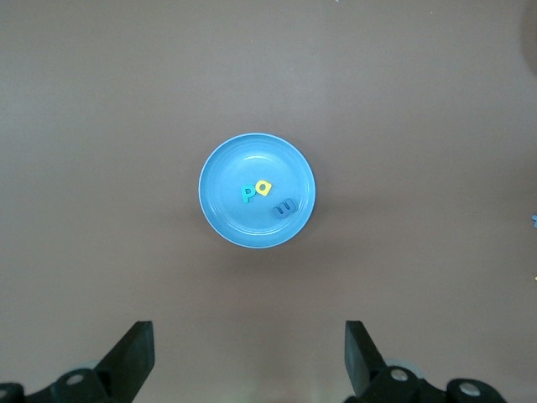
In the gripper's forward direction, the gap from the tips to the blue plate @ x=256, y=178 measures 40.9 centimeters.
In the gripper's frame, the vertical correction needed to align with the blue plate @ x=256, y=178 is 7.3 centimeters up.
